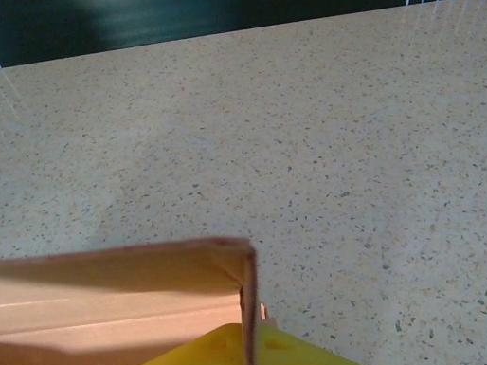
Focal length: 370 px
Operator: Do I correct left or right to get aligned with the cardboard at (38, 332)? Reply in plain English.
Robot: I'm going with left.
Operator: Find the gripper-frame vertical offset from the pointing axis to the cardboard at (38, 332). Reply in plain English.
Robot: You'd move 4.2 cm down.
